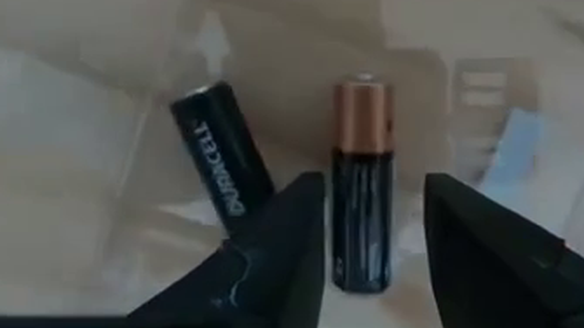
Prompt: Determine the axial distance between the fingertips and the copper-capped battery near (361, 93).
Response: ~0.02 m

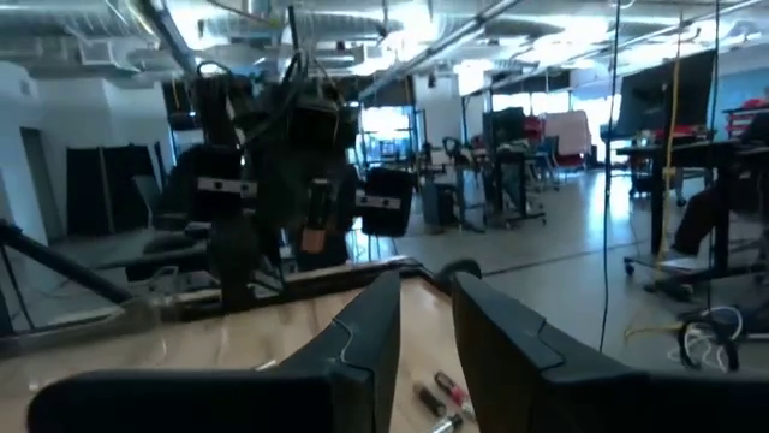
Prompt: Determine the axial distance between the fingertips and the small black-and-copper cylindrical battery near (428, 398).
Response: ~0.22 m

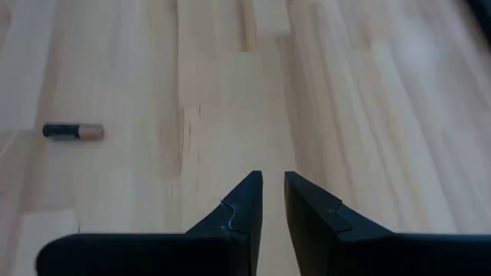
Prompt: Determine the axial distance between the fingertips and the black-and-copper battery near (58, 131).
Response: ~0.12 m

